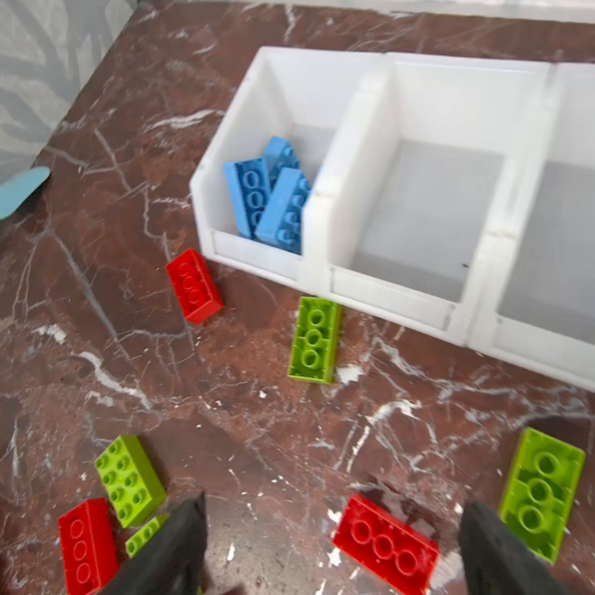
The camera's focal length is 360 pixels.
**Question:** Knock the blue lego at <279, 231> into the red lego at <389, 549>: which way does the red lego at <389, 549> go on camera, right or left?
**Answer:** right

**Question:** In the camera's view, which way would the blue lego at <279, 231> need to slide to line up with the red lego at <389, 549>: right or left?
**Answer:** right

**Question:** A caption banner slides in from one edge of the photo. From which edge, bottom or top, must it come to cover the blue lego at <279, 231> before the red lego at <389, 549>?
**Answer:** top

